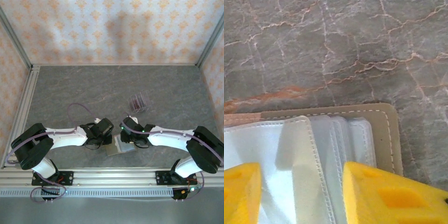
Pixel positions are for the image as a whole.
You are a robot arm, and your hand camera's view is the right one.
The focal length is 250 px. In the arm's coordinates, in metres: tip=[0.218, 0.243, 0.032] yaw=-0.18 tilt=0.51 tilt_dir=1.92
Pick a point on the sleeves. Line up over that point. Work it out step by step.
Sleeves: at (242, 146)
Where the gripper would land: (307, 165)
Offset right in the image ≈ -0.030 m
Offset up in the image ≈ 0.006 m
Image right, in the arm's axes = (cos(yaw), sin(yaw)) = (cos(-0.18), sin(-0.18)) = (0.984, -0.179)
Image up, in the arm's axes = (-sin(yaw), cos(yaw)) = (0.179, 0.984)
Move = offset right · image right + offset up · image up = -0.030 · (0.984, -0.179) + 0.006 · (0.179, 0.984) = (-0.028, 0.011) m
New position = tip + move = (0.218, 0.243) + (-0.028, 0.011) = (0.190, 0.254) m
Distance to move = √((-0.028)² + 0.011²) = 0.030 m
Lined up before moving (within 0.02 m)? 0.030 ≥ 0.02, so no
